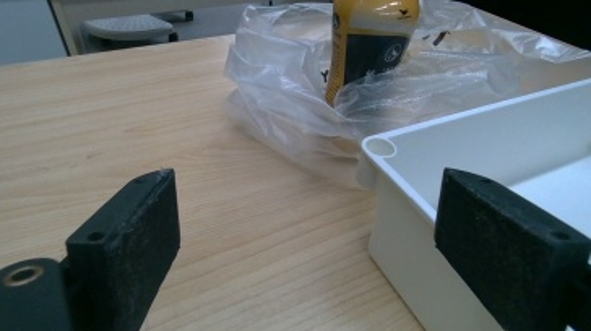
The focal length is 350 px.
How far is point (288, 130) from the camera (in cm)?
25.4
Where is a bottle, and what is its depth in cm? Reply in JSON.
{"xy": [375, 2], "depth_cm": 21.9}
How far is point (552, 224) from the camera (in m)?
0.069
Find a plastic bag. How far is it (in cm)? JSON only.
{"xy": [478, 60], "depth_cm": 22.6}
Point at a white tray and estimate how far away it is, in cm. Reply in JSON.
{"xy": [534, 140], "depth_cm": 26.7}
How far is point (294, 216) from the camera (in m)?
0.256
